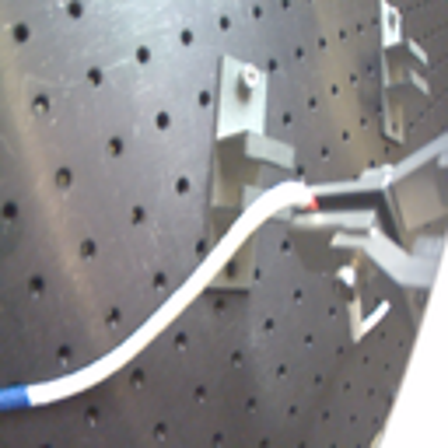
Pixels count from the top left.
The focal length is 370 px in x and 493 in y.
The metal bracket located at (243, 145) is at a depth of 15.7 cm.
